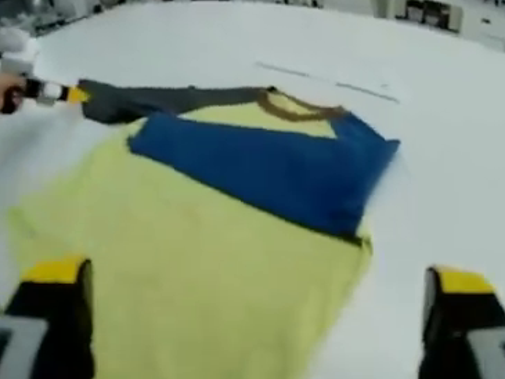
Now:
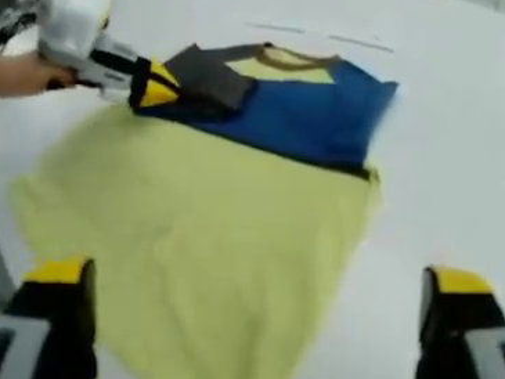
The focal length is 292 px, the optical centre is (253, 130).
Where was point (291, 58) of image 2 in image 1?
[294, 107]
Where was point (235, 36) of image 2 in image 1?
[240, 77]
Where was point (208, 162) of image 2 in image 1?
[200, 215]
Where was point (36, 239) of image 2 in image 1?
[27, 271]
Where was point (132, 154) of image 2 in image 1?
[126, 196]
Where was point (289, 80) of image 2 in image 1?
[290, 132]
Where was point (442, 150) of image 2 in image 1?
[438, 215]
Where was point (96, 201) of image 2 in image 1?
[87, 241]
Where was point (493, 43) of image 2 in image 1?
[500, 92]
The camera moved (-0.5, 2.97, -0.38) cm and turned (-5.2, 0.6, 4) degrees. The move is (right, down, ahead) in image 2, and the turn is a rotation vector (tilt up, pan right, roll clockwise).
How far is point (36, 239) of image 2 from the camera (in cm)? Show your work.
Match in image 1: (27, 271)
Lens distortion: too large to triangulate
Depth ≈ 21.6 cm
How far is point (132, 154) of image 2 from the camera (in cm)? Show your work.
Match in image 1: (126, 196)
Lens distortion: too large to triangulate
Depth ≈ 30.1 cm
